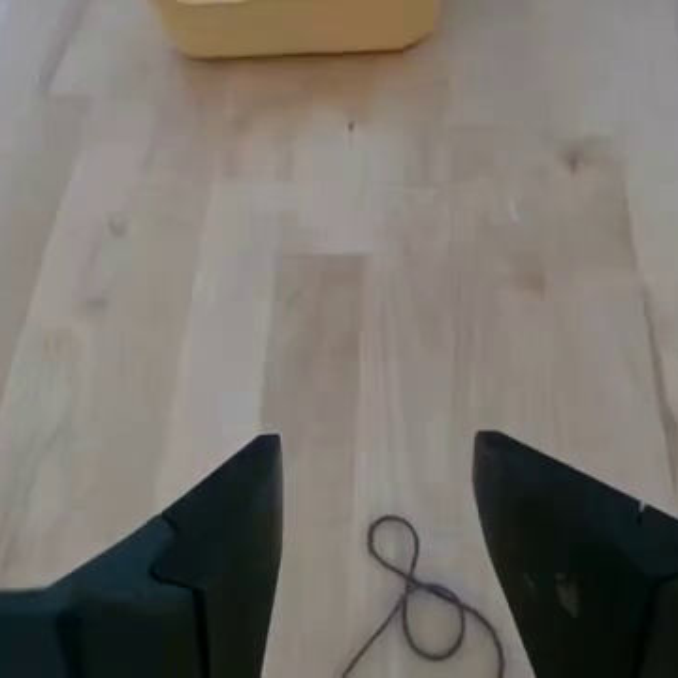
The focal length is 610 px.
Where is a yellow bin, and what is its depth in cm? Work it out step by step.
Position in the image: (289, 31)
Edges: (168, 29), (432, 29)
Apparent size = 432 - 168 = 264 px
True size ~ 16.5 cm
Distance from the camera = focal length * true size / apparent size = 610 * 16.5 / 264 = 38.1 cm
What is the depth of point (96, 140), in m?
0.389
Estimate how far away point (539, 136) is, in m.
0.350
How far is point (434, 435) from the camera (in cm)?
28.4
